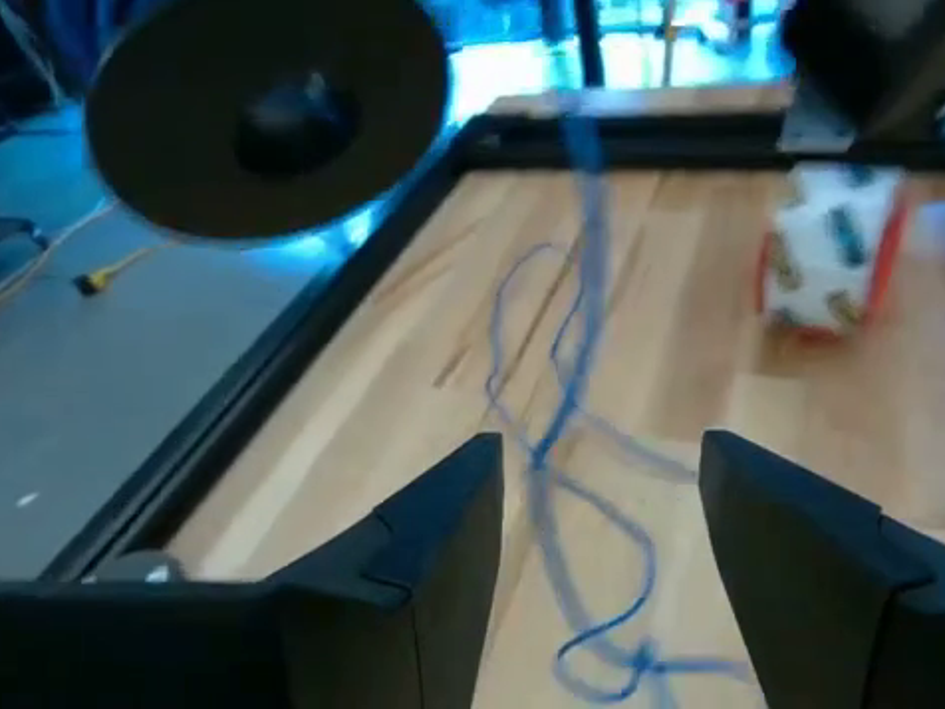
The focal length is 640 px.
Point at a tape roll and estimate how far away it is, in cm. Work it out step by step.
Pixel: (269, 102)
Edges: (86, 117), (443, 117)
Size in the image = 443 - 86 = 357 px
Physical size: about 6.1 cm
Depth = focal length * physical size / size in the image = 640 * 6.1 / 357 = 10.9 cm
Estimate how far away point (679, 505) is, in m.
0.31
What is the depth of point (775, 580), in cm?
7.7
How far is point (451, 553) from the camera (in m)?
0.07
